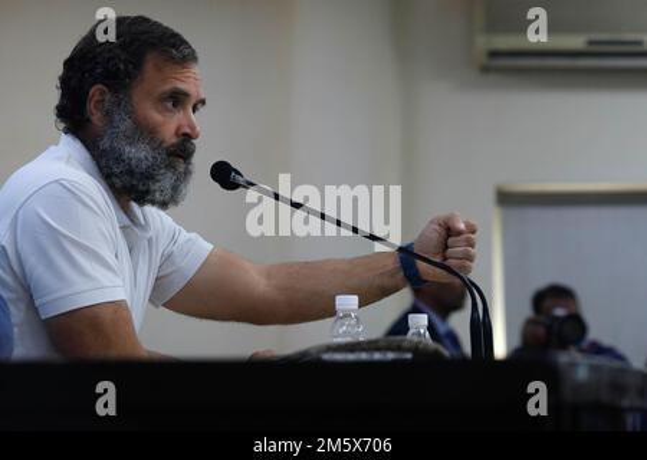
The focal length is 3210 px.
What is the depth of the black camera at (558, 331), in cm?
543.4
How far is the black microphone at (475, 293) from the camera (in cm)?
432.5
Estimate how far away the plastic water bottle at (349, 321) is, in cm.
464.0
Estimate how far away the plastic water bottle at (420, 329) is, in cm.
447.6
